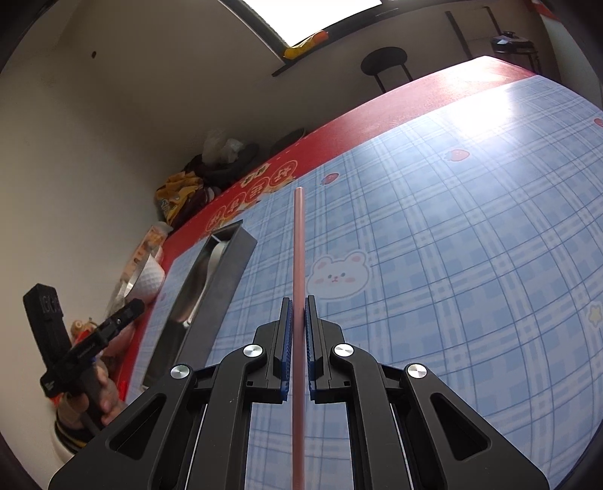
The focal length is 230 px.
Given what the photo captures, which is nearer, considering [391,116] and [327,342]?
[327,342]

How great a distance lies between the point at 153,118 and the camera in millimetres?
1072

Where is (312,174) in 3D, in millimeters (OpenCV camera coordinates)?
(24, -123, 364)

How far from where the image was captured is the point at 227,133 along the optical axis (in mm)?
1043

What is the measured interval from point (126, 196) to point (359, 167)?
43.33 inches

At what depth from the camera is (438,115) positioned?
250 mm

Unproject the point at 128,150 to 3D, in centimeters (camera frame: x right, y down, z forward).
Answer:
(-91.9, -54.1, 93.6)

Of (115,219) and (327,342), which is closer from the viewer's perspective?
(327,342)

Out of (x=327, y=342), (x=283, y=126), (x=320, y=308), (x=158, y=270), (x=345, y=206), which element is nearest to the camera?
(x=327, y=342)

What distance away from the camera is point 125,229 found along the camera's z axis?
2.796 ft

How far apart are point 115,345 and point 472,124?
2.758ft

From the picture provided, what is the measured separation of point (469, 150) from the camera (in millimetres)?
183

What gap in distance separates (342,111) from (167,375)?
1.278 meters

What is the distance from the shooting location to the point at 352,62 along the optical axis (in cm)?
84.4

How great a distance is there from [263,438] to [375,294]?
5.96 inches

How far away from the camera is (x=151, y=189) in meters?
1.026

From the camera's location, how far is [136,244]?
88.0cm
